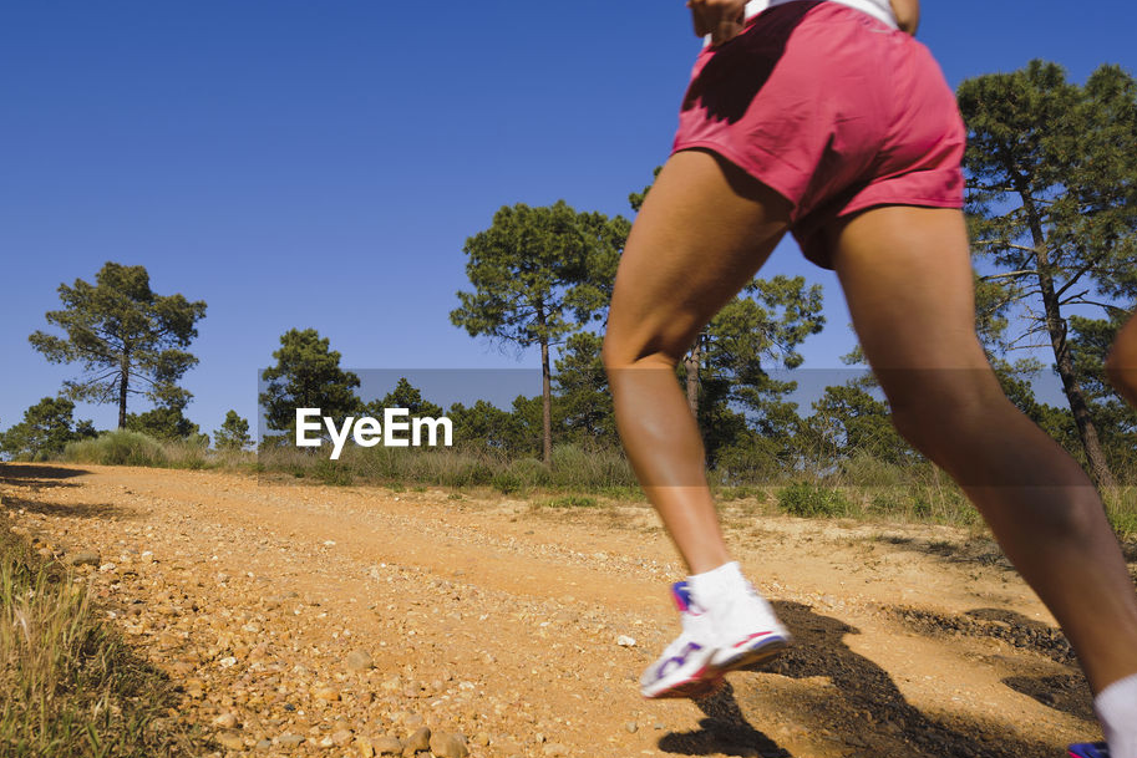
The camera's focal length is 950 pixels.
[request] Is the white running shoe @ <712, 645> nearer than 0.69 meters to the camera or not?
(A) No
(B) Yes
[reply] (A)
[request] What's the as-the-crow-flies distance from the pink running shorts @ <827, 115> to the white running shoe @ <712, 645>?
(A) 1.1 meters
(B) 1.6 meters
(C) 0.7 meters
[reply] (C)
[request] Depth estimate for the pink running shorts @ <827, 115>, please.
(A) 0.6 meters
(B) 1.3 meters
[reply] (B)
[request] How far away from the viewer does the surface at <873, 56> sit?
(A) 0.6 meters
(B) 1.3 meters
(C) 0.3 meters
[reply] (B)
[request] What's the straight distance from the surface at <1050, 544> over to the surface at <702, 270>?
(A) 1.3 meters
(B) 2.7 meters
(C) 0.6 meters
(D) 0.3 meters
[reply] (C)
